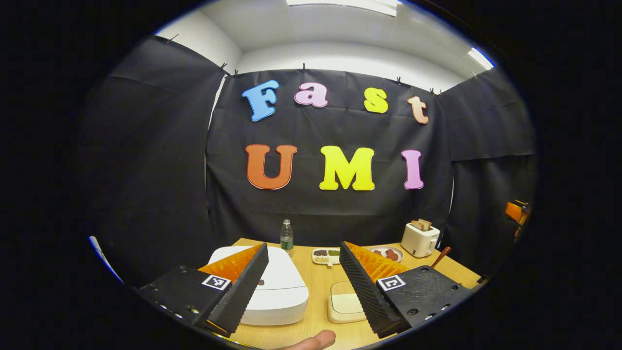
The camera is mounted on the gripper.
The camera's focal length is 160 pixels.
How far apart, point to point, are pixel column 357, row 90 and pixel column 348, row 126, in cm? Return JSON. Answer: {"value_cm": 39.6}
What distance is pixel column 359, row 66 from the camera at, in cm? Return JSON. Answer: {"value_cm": 104.5}
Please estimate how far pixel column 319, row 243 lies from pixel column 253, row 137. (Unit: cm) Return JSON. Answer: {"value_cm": 91.9}
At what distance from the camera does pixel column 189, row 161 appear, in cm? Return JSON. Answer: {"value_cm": 72.6}
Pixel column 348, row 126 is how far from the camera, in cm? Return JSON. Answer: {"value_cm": 100.2}
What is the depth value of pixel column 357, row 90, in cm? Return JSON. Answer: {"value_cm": 99.9}
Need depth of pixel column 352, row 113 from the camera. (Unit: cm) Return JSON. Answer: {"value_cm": 100.2}
